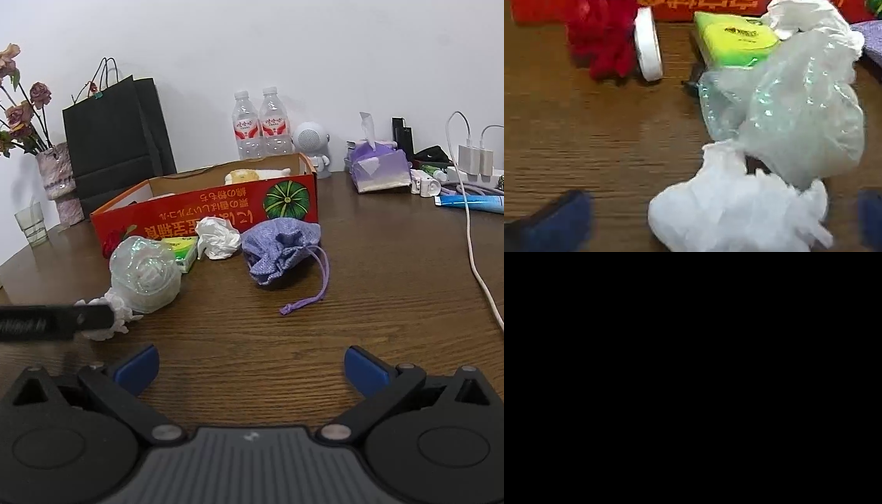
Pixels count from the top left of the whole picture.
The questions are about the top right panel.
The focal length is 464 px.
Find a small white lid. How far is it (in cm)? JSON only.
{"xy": [648, 42], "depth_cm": 23.4}
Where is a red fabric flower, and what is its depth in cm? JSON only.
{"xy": [605, 30], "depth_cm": 23.5}
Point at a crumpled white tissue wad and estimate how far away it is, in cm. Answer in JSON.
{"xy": [735, 223], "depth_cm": 13.9}
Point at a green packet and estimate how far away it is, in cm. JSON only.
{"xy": [735, 40], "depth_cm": 26.4}
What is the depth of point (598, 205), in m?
0.184
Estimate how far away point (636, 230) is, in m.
0.177
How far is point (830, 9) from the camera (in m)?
0.280
